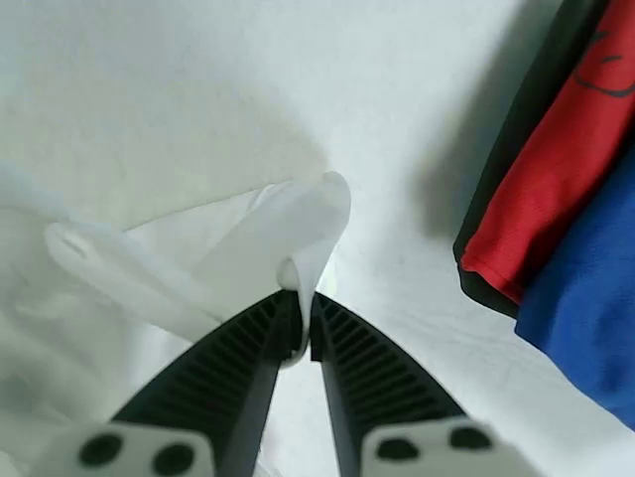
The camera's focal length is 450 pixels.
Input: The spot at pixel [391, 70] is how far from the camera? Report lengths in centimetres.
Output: Around 21.3 cm.
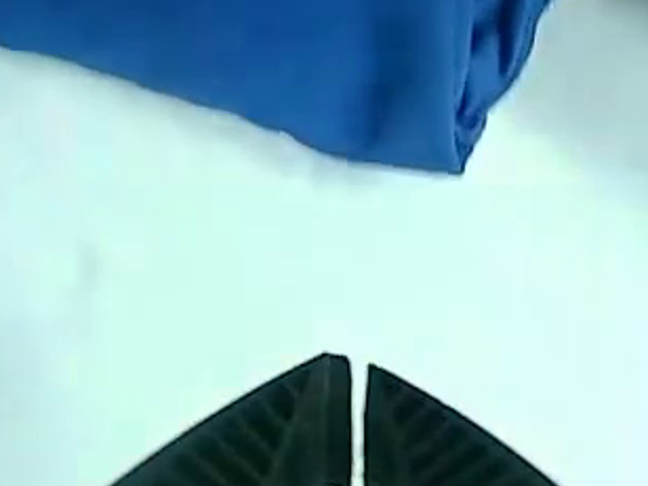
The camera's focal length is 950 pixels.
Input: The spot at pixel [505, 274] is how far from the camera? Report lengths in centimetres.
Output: Around 22.4 cm.
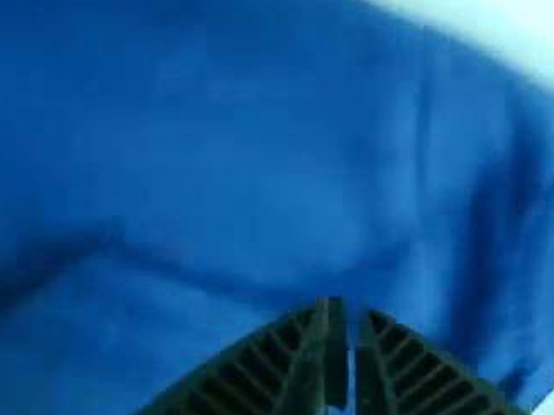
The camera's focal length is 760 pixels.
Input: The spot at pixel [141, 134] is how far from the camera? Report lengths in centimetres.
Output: Around 19.2 cm.
